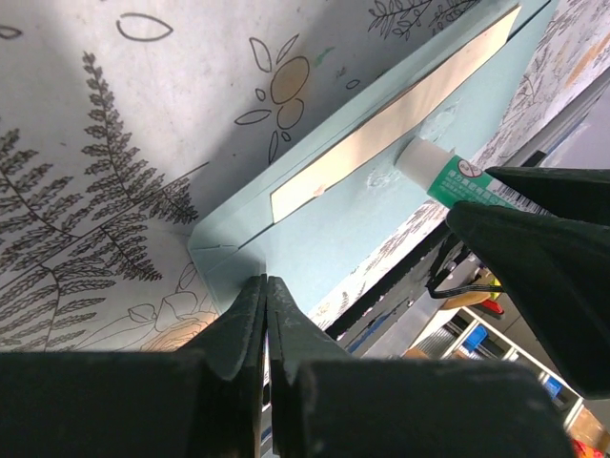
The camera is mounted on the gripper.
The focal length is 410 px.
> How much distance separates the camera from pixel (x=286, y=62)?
Roughly 9.4cm.
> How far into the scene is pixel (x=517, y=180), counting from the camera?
Somewhere near 16.7cm.
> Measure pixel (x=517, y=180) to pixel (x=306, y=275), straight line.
I get 9.2cm.
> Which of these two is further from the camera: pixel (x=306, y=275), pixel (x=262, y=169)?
Farther: pixel (x=306, y=275)
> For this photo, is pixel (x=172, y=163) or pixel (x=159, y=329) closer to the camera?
Pixel (x=172, y=163) is closer.
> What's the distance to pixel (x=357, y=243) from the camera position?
20.6cm from the camera.
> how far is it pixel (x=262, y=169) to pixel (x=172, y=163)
Straight line: 3.1cm.
